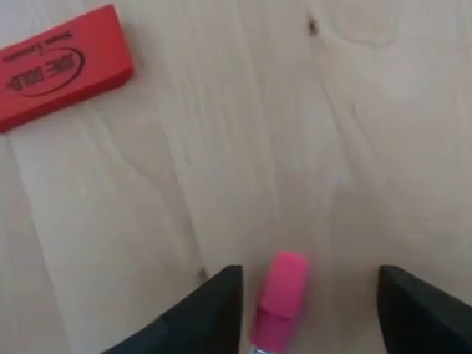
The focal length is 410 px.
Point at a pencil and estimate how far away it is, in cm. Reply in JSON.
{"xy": [267, 332], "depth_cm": 10.5}
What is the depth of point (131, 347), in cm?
6.4
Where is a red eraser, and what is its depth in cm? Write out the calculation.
Pixel: (55, 84)
Edges: (38, 34), (67, 106)
Size in the image = √((67 - 38)² + (106 - 34)²) = 78 px
Physical size ≈ 2.1 cm
Distance from the camera = focal length · physical size / size in the image = 410 · 2.1 / 78 = 11.0 cm
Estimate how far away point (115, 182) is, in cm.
11.4
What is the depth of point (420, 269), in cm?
10.4
